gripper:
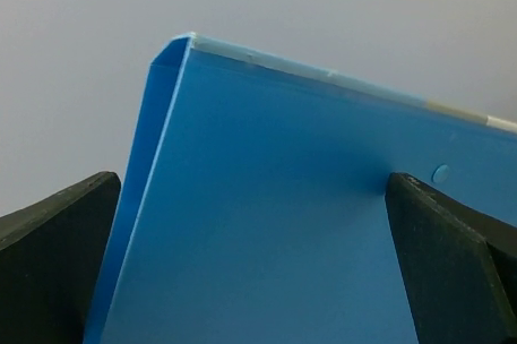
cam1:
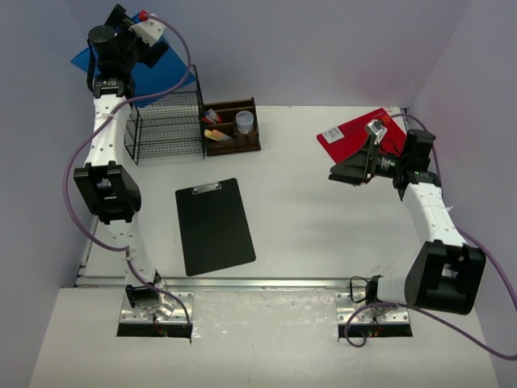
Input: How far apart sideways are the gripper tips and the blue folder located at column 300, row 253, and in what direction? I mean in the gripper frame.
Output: 0.6 in right
